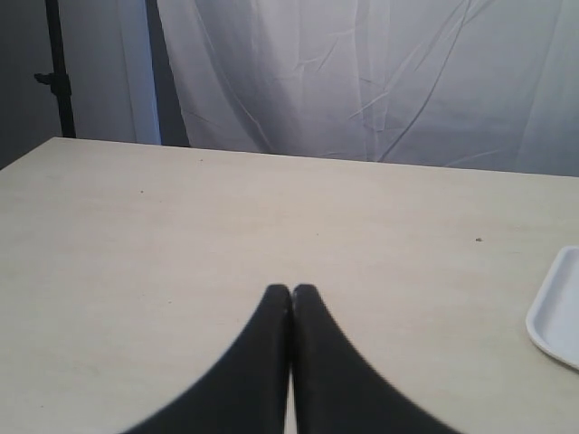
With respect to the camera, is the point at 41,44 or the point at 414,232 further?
the point at 41,44

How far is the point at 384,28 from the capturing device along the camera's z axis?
688 mm

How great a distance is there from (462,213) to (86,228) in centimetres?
43.3

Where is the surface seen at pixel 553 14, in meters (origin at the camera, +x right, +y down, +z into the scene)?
(0.378, -0.260, 0.640)

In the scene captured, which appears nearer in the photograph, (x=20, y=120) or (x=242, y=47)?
(x=242, y=47)

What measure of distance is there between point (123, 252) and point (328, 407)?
410 millimetres

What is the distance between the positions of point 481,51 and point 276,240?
1.508ft

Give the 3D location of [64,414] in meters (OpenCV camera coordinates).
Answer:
(-0.141, 0.138, 0.284)

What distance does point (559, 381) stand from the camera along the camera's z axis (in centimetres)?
32.9

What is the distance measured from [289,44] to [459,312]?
1.660 ft

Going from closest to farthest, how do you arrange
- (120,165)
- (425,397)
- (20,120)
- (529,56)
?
(425,397)
(120,165)
(529,56)
(20,120)

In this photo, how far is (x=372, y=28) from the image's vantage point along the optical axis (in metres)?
0.690

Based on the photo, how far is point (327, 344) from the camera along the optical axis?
85 millimetres

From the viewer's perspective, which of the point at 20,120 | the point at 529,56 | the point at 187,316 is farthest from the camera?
the point at 20,120

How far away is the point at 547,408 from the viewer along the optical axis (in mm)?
308

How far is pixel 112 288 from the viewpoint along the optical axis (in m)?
0.391

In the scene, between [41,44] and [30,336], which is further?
[41,44]

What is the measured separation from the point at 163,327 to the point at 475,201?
0.419 meters

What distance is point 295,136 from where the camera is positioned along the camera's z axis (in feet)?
2.678

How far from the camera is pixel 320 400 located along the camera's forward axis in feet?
0.221

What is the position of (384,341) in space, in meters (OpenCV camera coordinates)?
(0.076, 0.115, 0.354)

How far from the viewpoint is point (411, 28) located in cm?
68.2

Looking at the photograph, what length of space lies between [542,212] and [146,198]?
1.605ft
